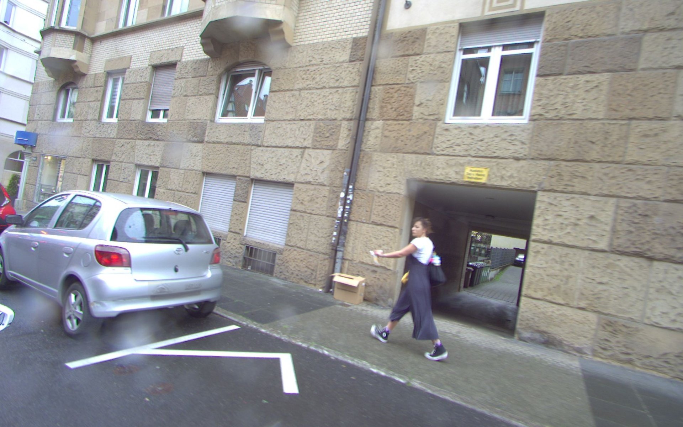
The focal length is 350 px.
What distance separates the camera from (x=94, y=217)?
14.6 ft

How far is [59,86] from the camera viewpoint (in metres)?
15.0

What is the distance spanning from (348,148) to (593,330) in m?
5.13

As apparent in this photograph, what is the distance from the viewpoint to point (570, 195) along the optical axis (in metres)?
5.29

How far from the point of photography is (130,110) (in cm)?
1186

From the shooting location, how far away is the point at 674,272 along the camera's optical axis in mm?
4634

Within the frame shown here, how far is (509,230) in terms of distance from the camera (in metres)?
14.1

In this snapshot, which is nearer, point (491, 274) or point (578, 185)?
point (578, 185)

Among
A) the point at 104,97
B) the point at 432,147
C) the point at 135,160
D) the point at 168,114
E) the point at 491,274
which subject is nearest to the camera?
the point at 432,147

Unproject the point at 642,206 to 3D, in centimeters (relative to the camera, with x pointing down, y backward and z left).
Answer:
(-21, -483, -411)

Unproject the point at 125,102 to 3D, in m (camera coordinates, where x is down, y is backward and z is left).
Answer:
(-3.99, -12.06, 7.48)

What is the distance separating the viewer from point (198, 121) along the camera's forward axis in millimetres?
9935

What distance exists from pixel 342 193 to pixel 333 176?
434 mm

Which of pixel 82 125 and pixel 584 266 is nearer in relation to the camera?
pixel 584 266

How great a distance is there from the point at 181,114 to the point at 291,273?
6105 millimetres

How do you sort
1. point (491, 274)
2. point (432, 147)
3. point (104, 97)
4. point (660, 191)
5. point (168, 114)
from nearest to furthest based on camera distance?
1. point (660, 191)
2. point (432, 147)
3. point (168, 114)
4. point (104, 97)
5. point (491, 274)

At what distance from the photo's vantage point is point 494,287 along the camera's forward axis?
701 inches

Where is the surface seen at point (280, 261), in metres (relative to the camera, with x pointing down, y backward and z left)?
(0.84, -7.98, 1.41)

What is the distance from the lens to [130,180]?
37.5 feet

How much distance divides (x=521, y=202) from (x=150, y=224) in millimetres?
6716

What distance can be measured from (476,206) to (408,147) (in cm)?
338

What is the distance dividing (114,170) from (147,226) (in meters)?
8.84
